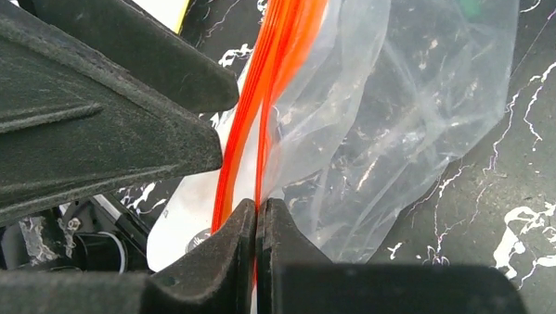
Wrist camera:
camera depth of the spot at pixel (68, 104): 10.3 cm
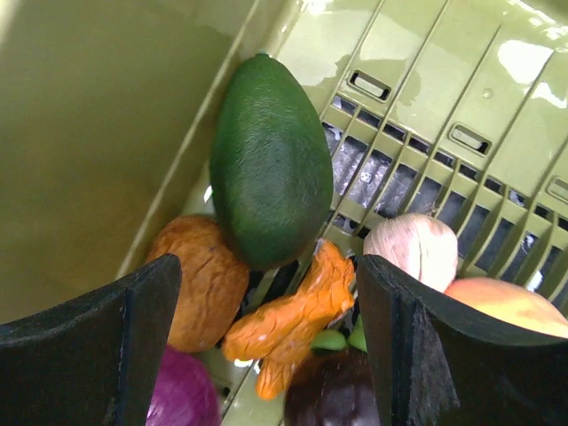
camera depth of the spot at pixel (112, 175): 13.4 cm
